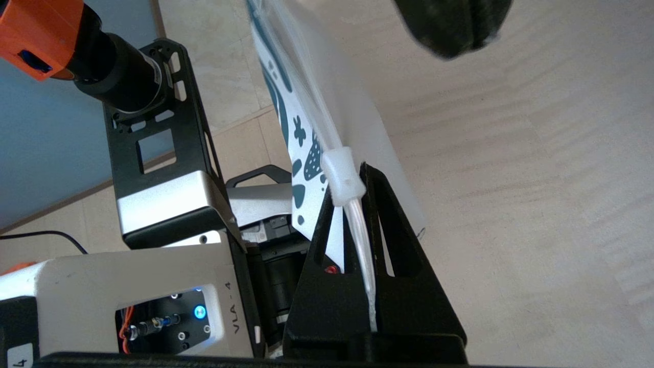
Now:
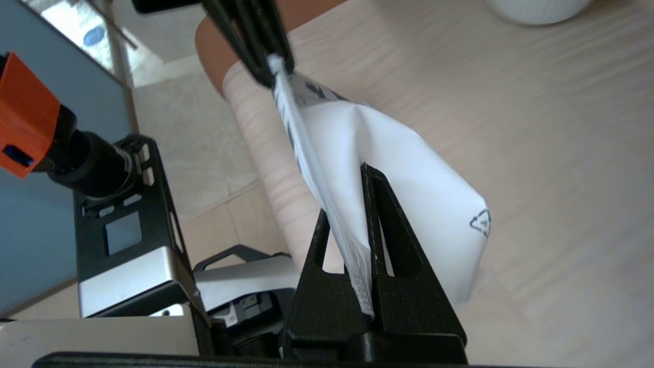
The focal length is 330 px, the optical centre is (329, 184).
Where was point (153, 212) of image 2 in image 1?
[186, 131]
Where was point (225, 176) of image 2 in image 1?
[255, 88]
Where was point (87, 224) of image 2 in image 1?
[119, 138]
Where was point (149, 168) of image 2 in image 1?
[180, 81]
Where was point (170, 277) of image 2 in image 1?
[207, 203]
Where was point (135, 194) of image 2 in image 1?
[167, 110]
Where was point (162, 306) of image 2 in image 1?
[199, 231]
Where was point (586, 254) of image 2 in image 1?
out of view
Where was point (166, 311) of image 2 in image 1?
[203, 236]
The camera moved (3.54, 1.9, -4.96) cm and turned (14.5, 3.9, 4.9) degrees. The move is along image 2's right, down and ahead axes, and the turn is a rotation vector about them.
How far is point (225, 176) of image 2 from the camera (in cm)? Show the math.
Match in image 1: (255, 88)
Lens distortion: small
Corrected for the turn = (255, 88) rotated by (-14.5, -3.9, -4.9) degrees = (230, 181)
Disparity in x = 230 - 225 = 5 px, too small to triangulate
Depth ≈ 127.2 cm
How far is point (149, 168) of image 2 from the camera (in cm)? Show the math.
Match in image 1: (180, 81)
Lens distortion: small
Corrected for the turn = (180, 81) rotated by (-14.5, -3.9, -4.9) degrees = (154, 179)
Disparity in y = 179 - 168 = 11 px
Pixels from centre = 179 - 184 = -5 px
Depth = (focal length · move down - pixels from centre · move ahead) / disparity = (330 · 1.9 - (-5) · (-4.96)) / 11 = (627 - 24.8) / 11 = 602.2 / 11 = 54.7 cm
